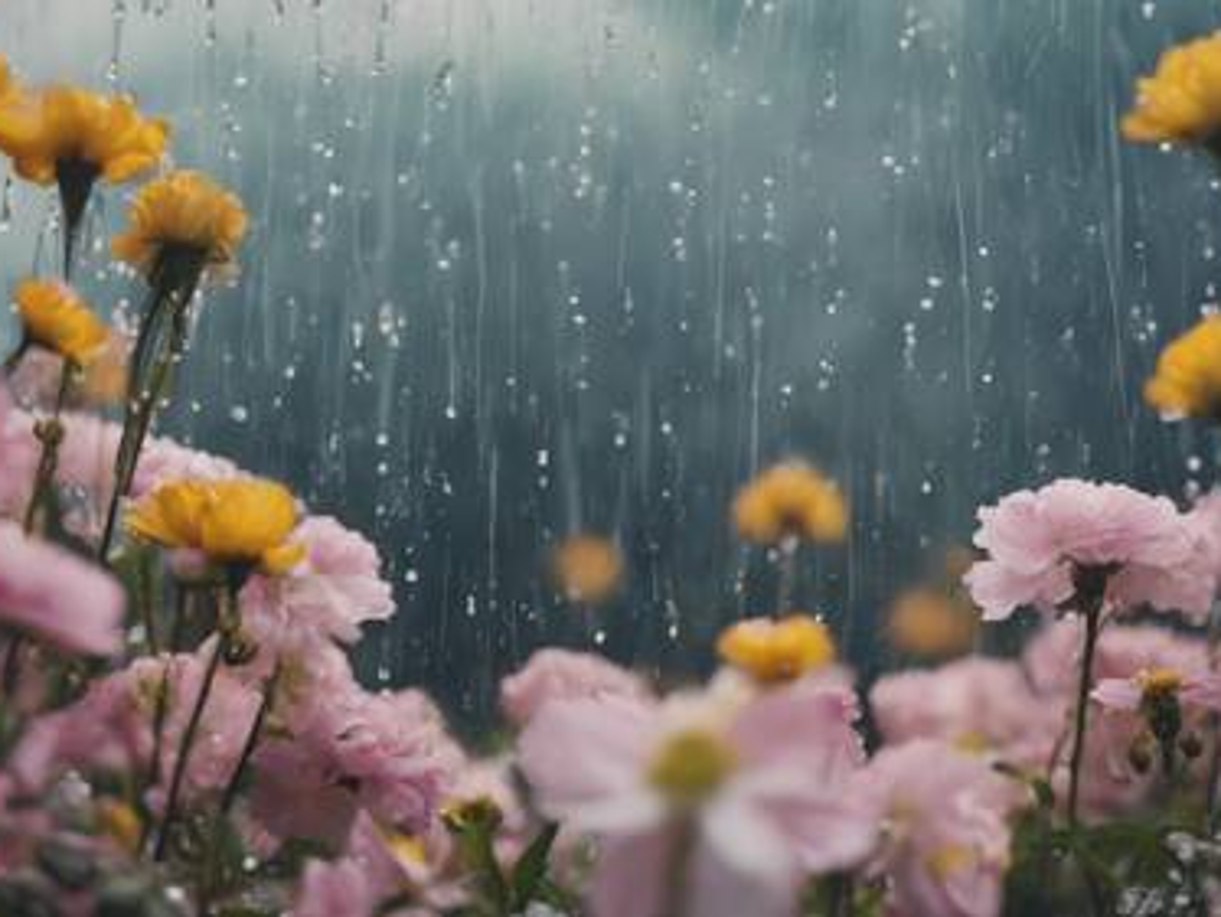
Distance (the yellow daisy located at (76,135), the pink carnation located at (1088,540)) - 30 centimeters
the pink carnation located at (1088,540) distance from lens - 84 centimeters
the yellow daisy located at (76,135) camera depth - 75 centimeters
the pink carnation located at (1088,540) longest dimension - 7 centimeters
